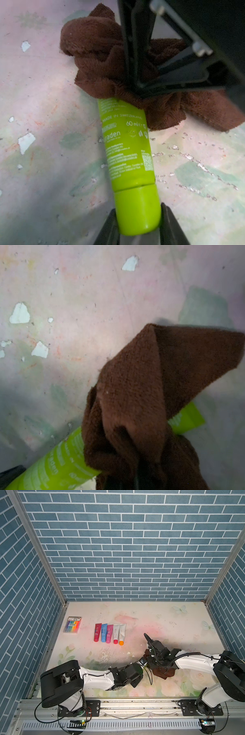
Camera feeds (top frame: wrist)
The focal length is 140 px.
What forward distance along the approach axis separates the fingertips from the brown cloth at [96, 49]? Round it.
About 5 cm, forward only.
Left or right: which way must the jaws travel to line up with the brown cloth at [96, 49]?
I'd say left.
